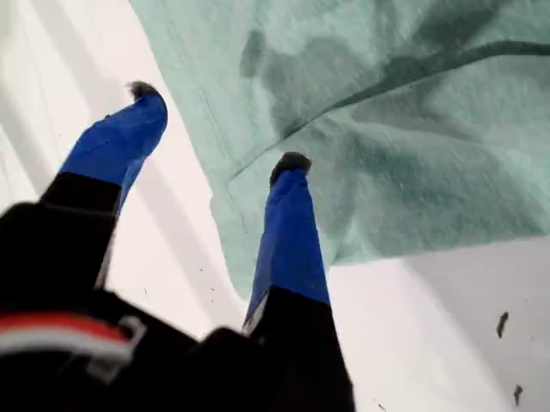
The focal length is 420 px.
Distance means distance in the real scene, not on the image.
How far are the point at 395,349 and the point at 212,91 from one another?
0.186m

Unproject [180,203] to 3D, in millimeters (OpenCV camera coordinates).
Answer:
(-71, -1, 329)

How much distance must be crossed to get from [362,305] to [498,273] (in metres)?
0.076

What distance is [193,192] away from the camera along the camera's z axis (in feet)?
1.026

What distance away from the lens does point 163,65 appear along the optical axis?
0.933 ft

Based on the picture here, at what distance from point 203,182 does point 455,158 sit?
175mm

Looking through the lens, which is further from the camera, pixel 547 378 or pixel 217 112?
pixel 217 112

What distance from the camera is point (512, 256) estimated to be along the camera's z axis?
0.586 feet

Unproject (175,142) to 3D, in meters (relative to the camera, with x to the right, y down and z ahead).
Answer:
(-0.070, -0.046, 0.306)

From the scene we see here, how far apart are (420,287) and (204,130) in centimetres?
16.5

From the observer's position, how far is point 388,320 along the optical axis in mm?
229

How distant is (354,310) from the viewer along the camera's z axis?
24.1 centimetres

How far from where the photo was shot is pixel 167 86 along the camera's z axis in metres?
0.289

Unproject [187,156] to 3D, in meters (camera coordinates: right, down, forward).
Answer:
(-0.061, -0.035, 0.303)

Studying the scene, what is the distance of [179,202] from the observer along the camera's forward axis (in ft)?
1.080

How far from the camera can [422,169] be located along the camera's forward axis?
0.192m

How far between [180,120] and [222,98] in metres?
0.047

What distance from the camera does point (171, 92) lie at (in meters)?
0.289

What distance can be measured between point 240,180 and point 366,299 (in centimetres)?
10.8
